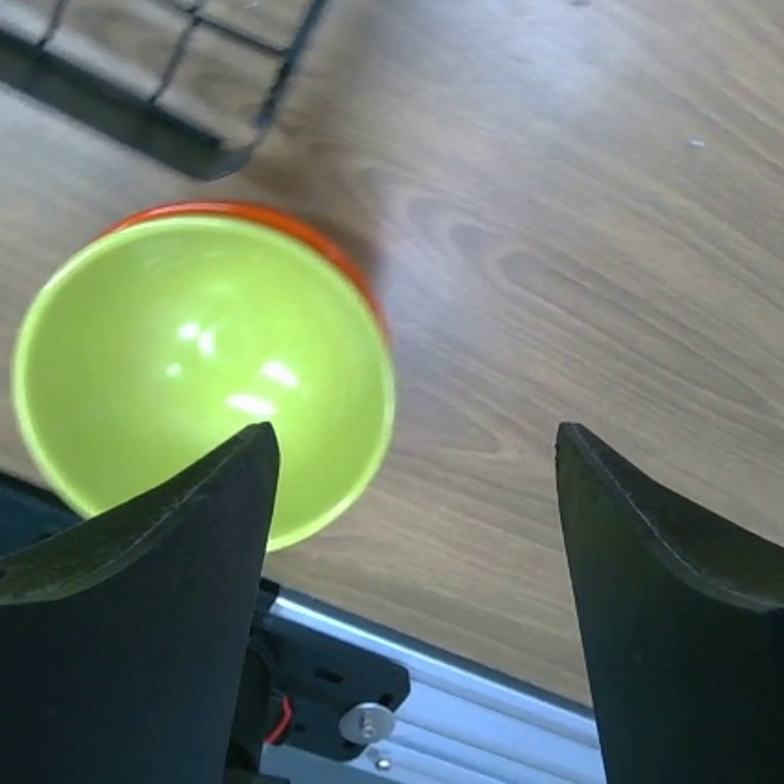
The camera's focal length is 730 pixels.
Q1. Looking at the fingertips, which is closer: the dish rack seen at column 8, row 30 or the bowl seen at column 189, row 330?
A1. the bowl

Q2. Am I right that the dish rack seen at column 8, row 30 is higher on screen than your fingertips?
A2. yes

